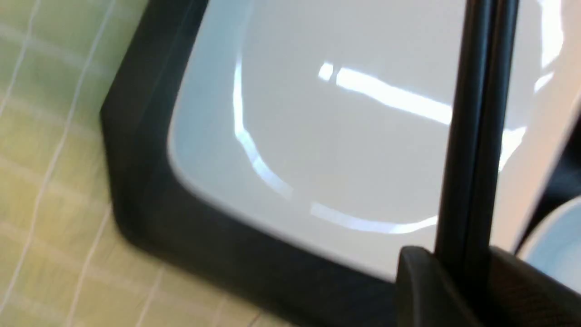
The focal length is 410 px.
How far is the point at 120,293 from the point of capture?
26.8 cm

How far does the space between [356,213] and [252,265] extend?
7.4cm

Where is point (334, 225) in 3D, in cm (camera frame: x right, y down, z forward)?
(2.3, 3.4, 25.6)

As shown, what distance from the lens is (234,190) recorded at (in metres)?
0.258

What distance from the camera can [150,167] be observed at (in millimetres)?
262

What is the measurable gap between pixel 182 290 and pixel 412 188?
160 millimetres

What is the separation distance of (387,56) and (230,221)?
0.458ft

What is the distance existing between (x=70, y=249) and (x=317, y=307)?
16.3 centimetres

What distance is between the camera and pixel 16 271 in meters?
0.267

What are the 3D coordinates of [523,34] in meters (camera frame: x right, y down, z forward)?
(0.134, -0.081, 0.247)

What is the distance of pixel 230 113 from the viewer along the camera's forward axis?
0.841ft

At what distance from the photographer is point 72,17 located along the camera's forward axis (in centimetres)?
26.6

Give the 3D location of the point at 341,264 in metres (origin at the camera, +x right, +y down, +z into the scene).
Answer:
(0.027, 0.059, 0.260)

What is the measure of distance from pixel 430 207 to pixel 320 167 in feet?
0.235

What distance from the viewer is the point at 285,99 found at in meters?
0.253

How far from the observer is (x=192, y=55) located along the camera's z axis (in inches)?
10.08

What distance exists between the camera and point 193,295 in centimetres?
26.6

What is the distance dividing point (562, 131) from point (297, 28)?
0.557ft
